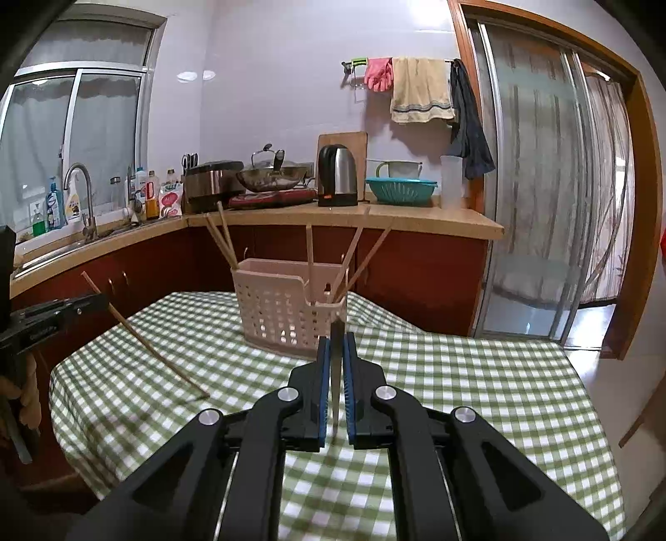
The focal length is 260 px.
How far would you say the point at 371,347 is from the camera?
436mm

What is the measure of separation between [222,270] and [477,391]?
0.951 metres

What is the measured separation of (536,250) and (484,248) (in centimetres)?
98.6

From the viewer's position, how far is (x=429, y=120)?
89.6cm

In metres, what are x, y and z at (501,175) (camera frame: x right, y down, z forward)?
(0.847, -0.538, 1.019)

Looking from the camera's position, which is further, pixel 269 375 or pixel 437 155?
pixel 437 155

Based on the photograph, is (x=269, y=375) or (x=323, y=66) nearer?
(x=269, y=375)

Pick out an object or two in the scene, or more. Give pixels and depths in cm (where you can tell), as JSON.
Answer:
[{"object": "pale perforated utensil basket", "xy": [279, 308], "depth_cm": 38.6}, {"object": "glass sliding door", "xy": [537, 208]}, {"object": "sink tap", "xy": [89, 201]}]

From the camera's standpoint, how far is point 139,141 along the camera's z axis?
3.544 feet

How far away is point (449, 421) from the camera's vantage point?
61 mm

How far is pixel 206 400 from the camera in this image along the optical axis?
0.307 meters

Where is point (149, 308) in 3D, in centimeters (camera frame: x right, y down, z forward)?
(-51.4, 7.6, 56.9)

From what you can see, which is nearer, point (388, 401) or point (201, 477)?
point (201, 477)

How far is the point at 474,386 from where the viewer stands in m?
0.323

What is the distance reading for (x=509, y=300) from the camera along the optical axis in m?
1.337

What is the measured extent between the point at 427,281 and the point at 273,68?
1.480 m

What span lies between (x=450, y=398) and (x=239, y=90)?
5.983 feet

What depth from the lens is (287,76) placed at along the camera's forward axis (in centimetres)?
110.1
